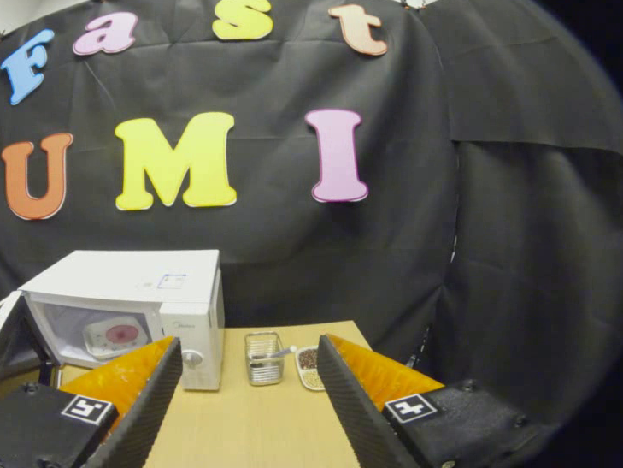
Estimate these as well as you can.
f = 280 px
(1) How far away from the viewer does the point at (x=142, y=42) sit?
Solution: 513 mm.
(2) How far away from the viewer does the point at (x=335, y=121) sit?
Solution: 710 mm.
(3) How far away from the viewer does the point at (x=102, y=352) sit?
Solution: 417 mm.
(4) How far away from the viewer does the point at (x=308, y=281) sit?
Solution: 791 mm.
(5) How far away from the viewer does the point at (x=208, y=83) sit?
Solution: 621 mm.
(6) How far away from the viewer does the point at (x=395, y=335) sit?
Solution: 912 mm.
